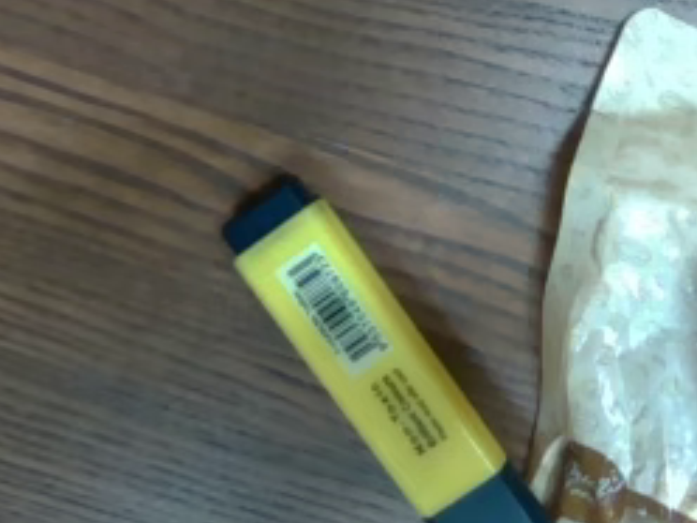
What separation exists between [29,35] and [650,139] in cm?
14.5

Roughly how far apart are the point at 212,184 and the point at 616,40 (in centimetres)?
10.1

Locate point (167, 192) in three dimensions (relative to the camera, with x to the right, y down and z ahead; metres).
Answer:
(-0.042, -0.016, 0.224)

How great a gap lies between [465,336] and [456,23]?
0.246ft

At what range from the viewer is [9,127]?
0.733ft

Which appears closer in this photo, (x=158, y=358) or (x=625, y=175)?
(x=625, y=175)

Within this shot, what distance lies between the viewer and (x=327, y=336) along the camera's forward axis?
21.0 cm

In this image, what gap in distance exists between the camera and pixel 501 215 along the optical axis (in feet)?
0.717

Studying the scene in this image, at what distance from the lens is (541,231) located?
21.9cm

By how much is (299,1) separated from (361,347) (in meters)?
0.081

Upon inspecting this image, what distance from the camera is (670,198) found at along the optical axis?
0.195 meters

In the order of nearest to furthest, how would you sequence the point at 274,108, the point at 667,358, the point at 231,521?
the point at 667,358 → the point at 274,108 → the point at 231,521

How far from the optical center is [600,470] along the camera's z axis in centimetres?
20.6

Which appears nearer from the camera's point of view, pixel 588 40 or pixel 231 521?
pixel 588 40

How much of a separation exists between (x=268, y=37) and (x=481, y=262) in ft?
0.240

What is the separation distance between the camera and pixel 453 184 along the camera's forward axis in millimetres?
218

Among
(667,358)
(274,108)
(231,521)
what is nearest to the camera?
(667,358)

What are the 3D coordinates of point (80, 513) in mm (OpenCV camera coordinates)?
(-68, 64, 241)

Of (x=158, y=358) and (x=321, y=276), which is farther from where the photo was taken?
(x=158, y=358)

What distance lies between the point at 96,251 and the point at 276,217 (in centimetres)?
4.7

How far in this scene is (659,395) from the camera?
0.651 feet

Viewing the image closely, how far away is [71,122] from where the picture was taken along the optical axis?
222 millimetres

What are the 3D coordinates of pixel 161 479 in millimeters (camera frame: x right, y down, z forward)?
(-47, 55, 238)
